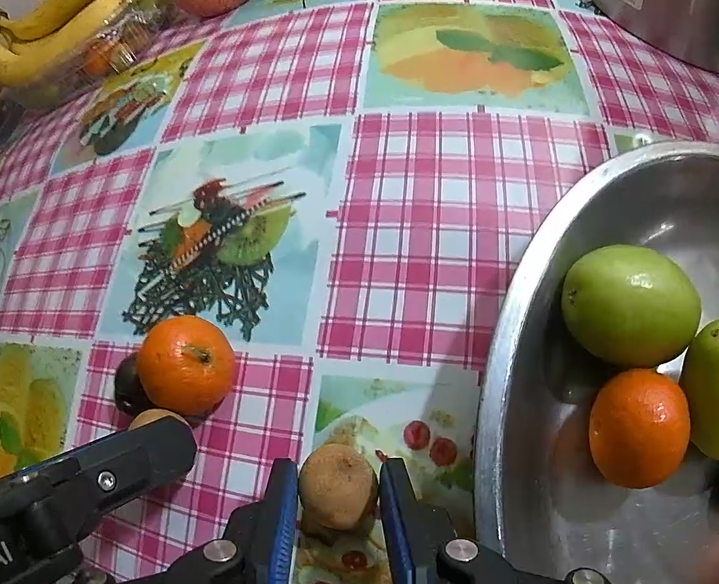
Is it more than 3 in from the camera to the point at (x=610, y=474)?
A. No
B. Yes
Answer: B
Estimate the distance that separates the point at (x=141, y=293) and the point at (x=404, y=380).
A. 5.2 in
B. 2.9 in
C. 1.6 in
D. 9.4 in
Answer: A
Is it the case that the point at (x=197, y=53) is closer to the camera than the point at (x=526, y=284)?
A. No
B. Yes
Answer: A
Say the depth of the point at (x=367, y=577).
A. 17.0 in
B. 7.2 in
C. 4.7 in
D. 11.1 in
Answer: C
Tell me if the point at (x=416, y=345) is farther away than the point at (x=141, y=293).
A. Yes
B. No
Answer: B
